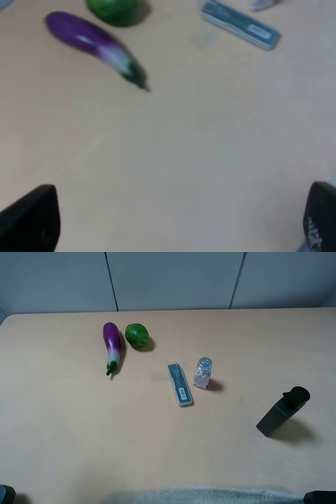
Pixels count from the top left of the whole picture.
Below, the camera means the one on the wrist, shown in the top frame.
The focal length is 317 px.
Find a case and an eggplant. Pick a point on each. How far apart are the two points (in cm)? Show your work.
Case: pixel (241, 25), depth ≈ 48.4 cm
Eggplant: pixel (95, 44), depth ≈ 47.1 cm
Difference across the image ≈ 22.0 cm
Depth difference = 48.4 − 47.1 = 1.3 cm
Straight-line distance = √(difference across the image² + depth difference²) = √(22.0² + 1.3²) = 22.0 cm
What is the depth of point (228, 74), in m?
0.48
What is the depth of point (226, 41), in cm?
49.3
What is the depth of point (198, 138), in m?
0.45
